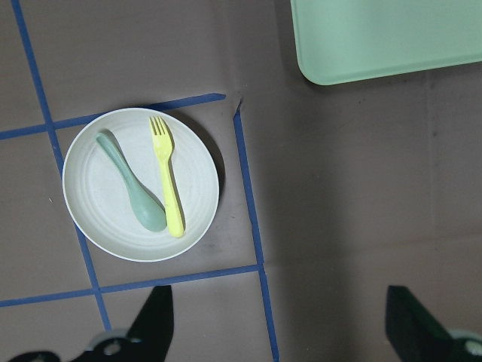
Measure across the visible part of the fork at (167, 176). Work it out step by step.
Actual span ≈ 16.2 cm
Edges: (158, 116), (178, 237)
Span in the image = √((178 - 158)² + (237 - 116)²) = 123 px
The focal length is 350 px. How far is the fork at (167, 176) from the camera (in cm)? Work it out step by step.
Distance from the camera = focal length × actual span / span in the image = 350 × 16.2 / 123 = 46.1 cm
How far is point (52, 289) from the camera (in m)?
0.513
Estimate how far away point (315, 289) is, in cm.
50.5
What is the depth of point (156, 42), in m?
0.431
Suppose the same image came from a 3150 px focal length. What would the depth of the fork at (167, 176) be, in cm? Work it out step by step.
Distance from the camera = focal length × actual span / span in the image = 3150 × 16.2 / 123 = 414.9 cm
